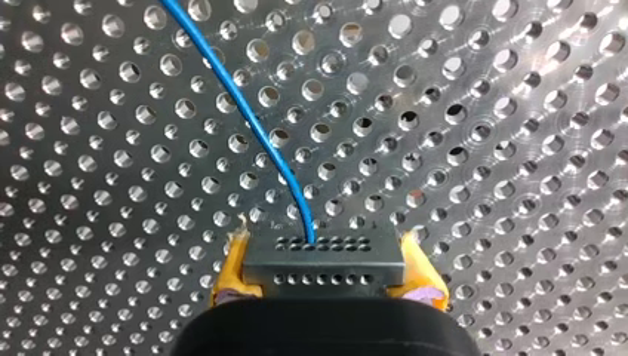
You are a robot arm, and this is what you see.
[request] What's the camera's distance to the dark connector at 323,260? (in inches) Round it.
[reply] The dark connector at 323,260 has a depth from the camera of 5 in.
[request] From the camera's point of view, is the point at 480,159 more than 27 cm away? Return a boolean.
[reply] false
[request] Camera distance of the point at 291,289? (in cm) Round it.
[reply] Looking through the camera, the point at 291,289 is about 12 cm away.
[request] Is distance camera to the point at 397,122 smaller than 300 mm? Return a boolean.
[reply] true
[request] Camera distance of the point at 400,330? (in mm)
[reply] The point at 400,330 has a depth from the camera of 77 mm.
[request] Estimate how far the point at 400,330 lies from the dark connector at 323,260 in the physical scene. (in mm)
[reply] Going straight from the dark connector at 323,260 to the point at 400,330 covers 40 mm.
